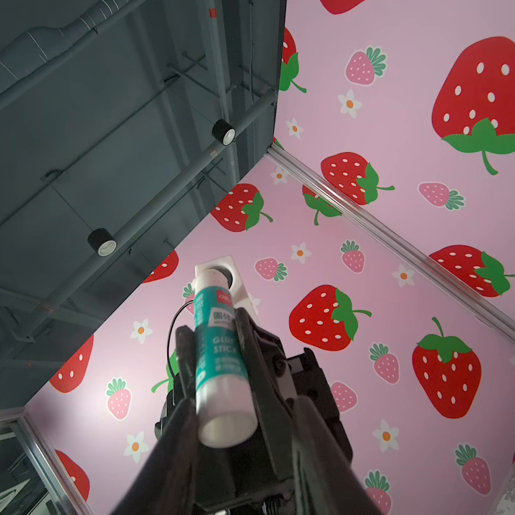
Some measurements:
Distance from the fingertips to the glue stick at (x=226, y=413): 0.007m.
